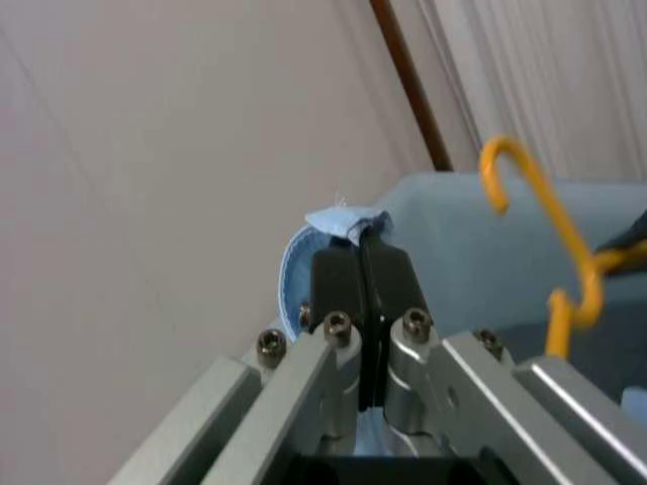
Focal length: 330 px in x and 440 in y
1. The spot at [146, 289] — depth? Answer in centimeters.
57.0 cm
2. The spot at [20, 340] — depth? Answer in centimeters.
46.3 cm
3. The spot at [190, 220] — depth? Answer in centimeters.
62.6 cm
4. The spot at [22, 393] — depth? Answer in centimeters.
45.8 cm
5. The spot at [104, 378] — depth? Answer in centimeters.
52.1 cm
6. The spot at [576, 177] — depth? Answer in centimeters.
102.7 cm
